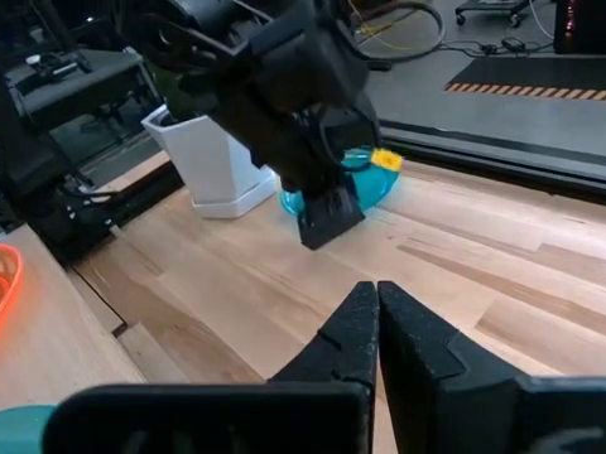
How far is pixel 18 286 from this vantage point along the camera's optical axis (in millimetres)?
274

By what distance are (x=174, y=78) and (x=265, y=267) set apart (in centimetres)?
24.1

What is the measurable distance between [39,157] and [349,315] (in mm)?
574

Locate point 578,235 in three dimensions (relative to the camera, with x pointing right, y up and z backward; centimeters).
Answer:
(25.1, -0.8, -35.2)

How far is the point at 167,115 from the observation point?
548mm

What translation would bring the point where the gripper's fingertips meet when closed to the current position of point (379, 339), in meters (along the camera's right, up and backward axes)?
(-0.006, -0.003, 0.031)

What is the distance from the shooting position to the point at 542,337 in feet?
0.962

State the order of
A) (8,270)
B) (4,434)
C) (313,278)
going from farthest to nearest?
(313,278) > (8,270) > (4,434)

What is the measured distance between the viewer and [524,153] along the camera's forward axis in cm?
191.5

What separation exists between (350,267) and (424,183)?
0.503 ft

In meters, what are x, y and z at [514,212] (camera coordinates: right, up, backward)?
(0.216, 0.015, -0.401)

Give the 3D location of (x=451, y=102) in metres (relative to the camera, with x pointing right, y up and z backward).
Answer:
(0.943, 0.789, -2.535)

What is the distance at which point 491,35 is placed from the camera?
3151mm

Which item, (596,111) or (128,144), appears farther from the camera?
(128,144)

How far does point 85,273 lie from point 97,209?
0.114 m

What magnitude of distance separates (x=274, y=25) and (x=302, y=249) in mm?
243

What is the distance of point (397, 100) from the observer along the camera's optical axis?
2.813 metres

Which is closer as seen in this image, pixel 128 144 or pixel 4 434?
pixel 4 434

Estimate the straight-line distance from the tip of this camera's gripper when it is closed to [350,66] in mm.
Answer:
237

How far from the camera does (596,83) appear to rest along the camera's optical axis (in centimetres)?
217.8

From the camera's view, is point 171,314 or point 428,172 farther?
point 428,172

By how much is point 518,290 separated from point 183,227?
16.88 inches

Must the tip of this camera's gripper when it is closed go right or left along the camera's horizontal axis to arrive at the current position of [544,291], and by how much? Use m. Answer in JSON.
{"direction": "right", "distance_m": 0.179}

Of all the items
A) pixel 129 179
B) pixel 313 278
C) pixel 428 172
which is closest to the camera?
pixel 313 278

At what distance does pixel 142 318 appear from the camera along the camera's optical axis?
46.2 cm

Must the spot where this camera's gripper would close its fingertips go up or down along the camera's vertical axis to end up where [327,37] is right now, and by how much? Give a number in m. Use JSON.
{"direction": "up", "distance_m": 0.149}

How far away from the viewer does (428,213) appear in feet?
1.451
